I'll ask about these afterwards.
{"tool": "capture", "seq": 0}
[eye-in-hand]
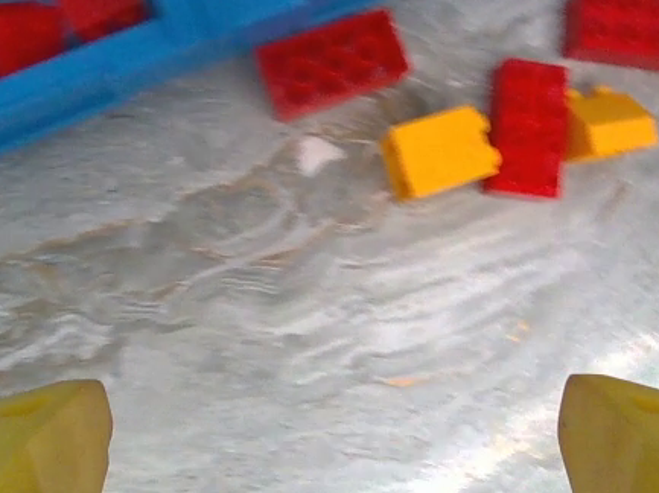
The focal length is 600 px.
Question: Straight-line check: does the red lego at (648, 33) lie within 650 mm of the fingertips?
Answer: yes

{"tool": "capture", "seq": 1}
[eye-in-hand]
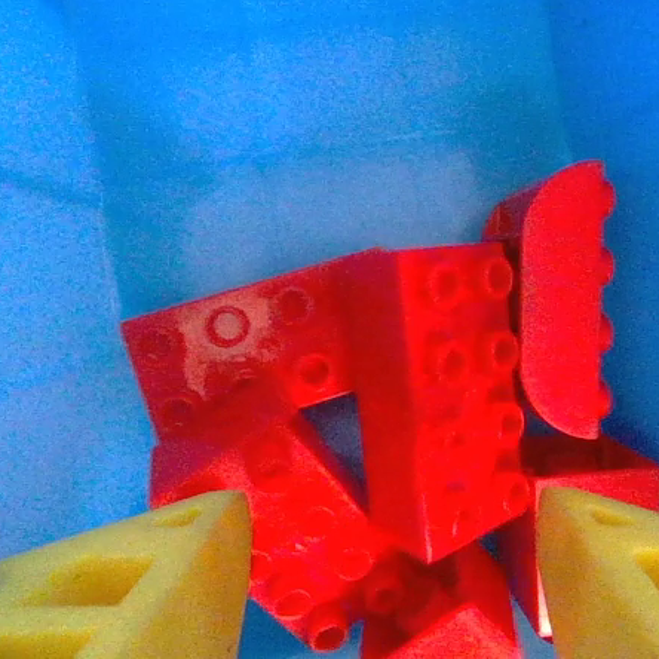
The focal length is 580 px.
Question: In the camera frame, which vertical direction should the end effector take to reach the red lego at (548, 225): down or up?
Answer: up

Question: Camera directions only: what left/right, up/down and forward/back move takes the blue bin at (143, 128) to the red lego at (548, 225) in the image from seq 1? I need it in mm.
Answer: right by 99 mm, down by 28 mm, back by 20 mm

